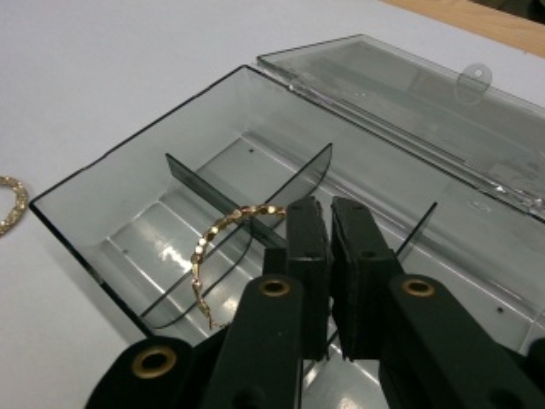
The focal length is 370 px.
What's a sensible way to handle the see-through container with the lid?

Support it from underneath and avoid forcing the hinged lid, since clear plastic can crack.

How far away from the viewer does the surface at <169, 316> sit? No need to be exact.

The surface at <169, 316> is at a depth of 16 centimeters.

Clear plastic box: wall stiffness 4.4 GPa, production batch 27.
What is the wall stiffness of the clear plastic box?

4.4 GPa

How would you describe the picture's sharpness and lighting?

A bit soft and grainy, with dim indoor light

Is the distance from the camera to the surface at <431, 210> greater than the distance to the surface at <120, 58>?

no

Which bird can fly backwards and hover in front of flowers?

A hummingbird

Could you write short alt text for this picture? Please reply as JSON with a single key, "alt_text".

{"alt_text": "A black gripper holds a gold-coloured ring of jewellery over an open, clear plastic box with dividers."}

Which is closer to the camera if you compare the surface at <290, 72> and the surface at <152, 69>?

Looking at the surface at <290, 72> and the surface at <152, 69>, what sits nearer the lens is the surface at <290, 72>.

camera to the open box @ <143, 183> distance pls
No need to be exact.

The depth of the open box @ <143, 183> is 19 centimeters.

